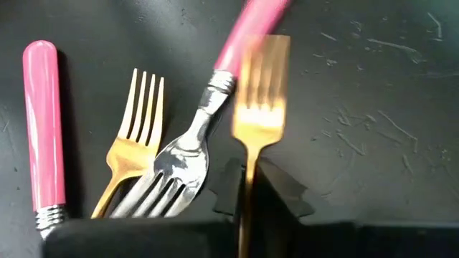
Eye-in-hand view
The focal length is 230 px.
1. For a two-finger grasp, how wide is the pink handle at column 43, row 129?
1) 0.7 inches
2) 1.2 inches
1)
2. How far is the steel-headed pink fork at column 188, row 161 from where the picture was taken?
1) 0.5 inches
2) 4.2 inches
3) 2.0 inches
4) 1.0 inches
2)
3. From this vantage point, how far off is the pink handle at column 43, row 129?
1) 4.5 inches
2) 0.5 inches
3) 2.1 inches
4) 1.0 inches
1)
